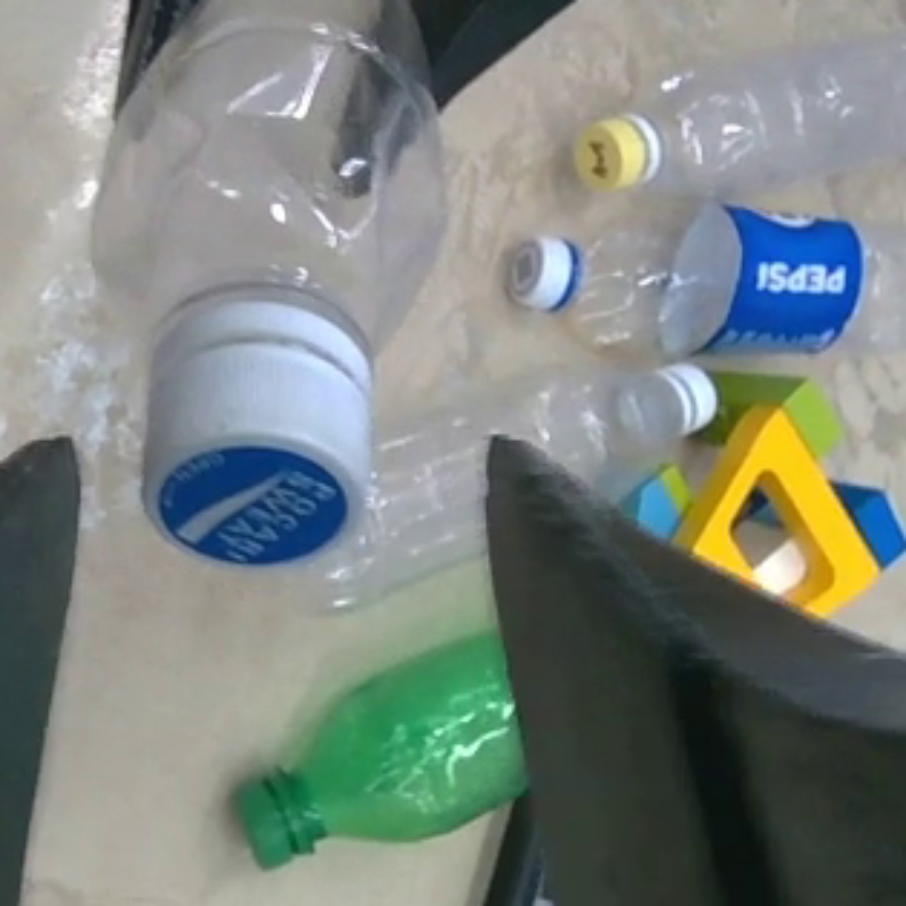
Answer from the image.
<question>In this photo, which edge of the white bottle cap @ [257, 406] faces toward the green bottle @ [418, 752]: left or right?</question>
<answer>right</answer>
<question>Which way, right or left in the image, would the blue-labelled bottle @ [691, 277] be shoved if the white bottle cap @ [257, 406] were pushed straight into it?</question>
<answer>right</answer>
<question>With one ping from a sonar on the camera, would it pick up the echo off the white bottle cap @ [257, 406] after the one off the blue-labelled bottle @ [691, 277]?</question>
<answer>no</answer>
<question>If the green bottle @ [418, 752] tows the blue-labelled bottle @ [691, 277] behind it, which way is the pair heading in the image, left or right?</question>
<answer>left</answer>
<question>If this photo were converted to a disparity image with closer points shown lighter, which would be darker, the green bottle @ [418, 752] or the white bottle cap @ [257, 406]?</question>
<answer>the green bottle</answer>
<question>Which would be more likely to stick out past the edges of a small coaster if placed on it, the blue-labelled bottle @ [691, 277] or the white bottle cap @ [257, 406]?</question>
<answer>the blue-labelled bottle</answer>
